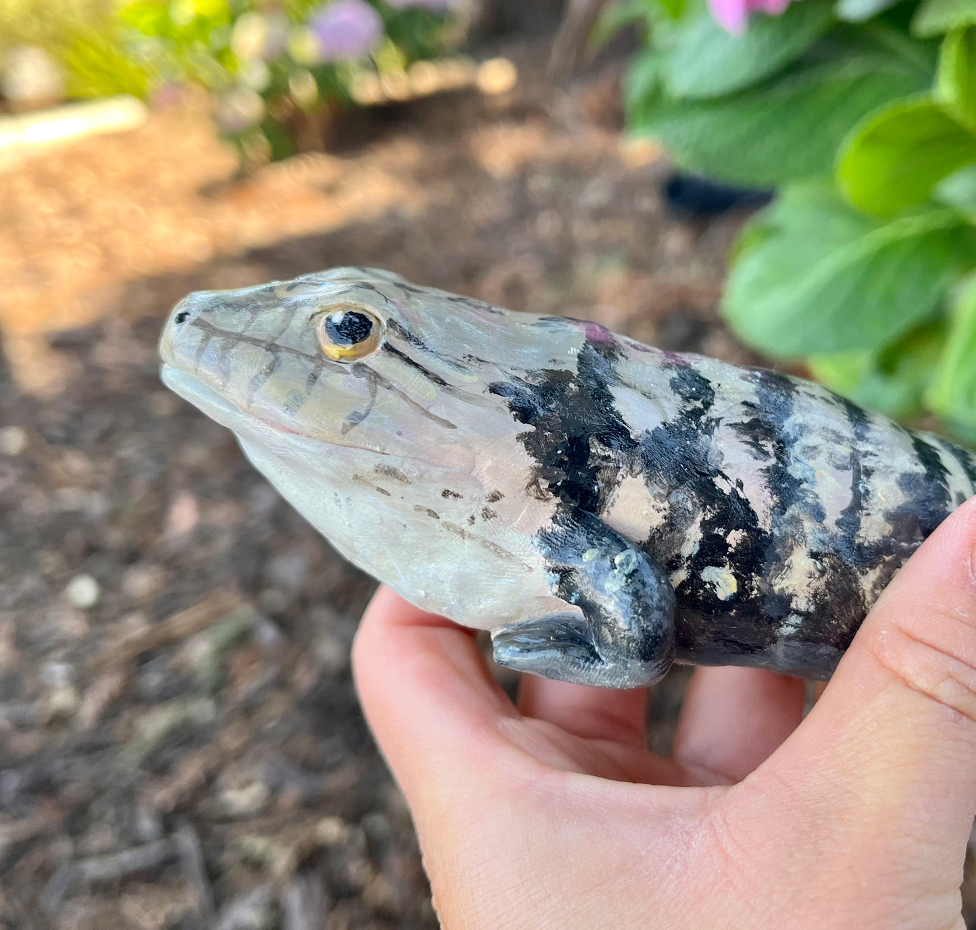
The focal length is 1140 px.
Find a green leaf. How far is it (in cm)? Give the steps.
Location: (777, 117)
Edge pixels: (633, 129), (929, 79)
Size in pixels = sqrt((929 - 633)^2 + (129 - 79)^2) = 300 px
Real size ≈ 10.0 cm
Distance = focal length * real size / size in pixels = 1140 * 10.0 / 300 = 38.0 cm
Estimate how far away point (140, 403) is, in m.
0.504
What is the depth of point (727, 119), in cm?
38.5
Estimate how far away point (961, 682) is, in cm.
21.9
